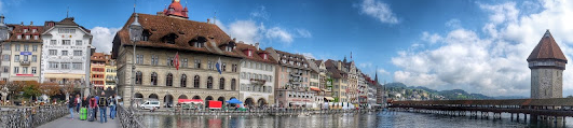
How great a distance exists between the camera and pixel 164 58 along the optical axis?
6835cm

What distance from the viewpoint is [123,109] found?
25.9 metres

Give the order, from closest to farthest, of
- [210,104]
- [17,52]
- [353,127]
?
[353,127], [210,104], [17,52]

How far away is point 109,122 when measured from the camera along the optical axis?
93.7 ft

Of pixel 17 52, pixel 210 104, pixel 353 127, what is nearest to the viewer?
pixel 353 127

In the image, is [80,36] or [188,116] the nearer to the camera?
[188,116]

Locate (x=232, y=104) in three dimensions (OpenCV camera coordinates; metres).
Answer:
(-8.40, 6.39, 77.78)

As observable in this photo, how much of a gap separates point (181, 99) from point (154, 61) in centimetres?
665

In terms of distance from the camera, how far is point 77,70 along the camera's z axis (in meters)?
76.7

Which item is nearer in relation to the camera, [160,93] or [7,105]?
[7,105]

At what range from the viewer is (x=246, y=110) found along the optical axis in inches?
2641

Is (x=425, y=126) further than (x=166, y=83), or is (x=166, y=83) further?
(x=166, y=83)

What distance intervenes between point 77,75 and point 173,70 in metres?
17.7

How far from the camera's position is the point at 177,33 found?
235 feet

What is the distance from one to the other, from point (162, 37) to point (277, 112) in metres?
19.1

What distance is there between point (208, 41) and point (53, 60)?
24.2 meters

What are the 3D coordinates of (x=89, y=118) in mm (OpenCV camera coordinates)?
(-11063, 3086, 28300)

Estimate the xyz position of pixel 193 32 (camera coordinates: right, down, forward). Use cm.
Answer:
(-1384, -467, 7474)

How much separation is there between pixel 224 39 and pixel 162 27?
1088 cm

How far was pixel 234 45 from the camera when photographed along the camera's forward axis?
257ft

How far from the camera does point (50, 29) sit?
7688cm

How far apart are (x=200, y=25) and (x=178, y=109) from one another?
70.5ft

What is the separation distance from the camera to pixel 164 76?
68351mm
